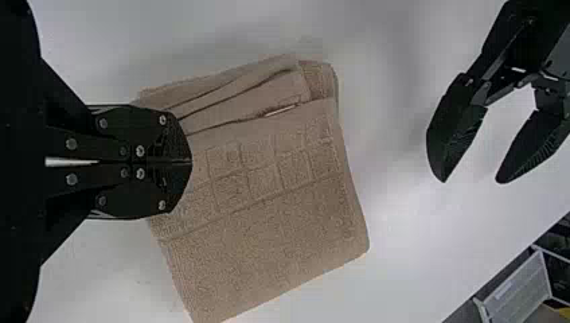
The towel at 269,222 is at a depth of 26.1 centimeters.
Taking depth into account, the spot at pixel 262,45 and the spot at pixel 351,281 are 28.0 centimeters apart.
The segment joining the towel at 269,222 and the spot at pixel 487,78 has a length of 21.3 centimeters.
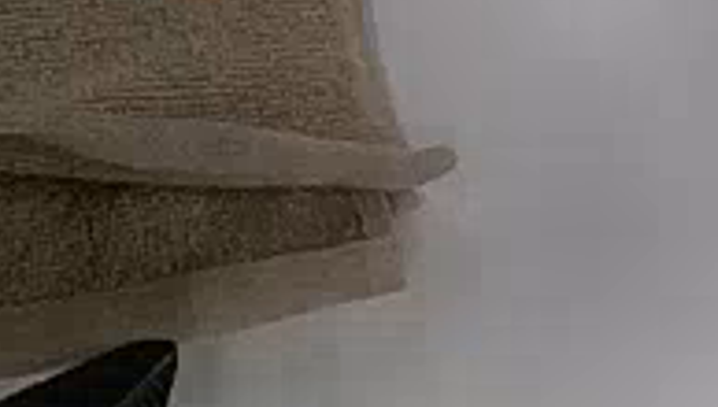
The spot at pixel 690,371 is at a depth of 24.7 centimeters.
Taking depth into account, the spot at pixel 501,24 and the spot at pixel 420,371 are 12.0 centimeters apart.
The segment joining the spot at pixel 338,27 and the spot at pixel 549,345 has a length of 11.6 centimeters.
